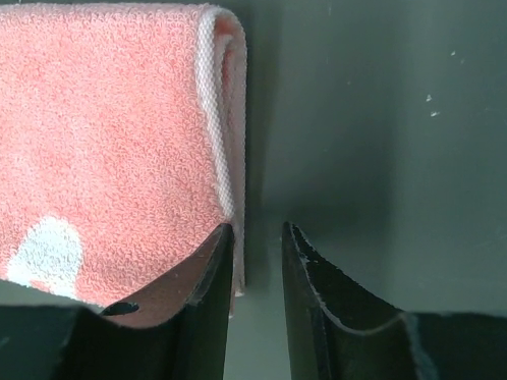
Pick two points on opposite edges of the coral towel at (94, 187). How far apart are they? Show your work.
Physical span ~ 11.5 cm
Edges: (94, 4), (94, 303)
Span in the image = 303 - 4 = 299 px
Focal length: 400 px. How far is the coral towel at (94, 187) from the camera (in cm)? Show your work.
Distance = focal length * physical span / span in the image = 400 * 11.5 / 299 = 15.4 cm
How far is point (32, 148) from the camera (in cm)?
16.2
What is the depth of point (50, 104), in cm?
15.6
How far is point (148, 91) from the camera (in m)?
0.14
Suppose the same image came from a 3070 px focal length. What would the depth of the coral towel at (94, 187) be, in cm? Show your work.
Distance = focal length * physical span / span in the image = 3070 * 11.5 / 299 = 118.1 cm
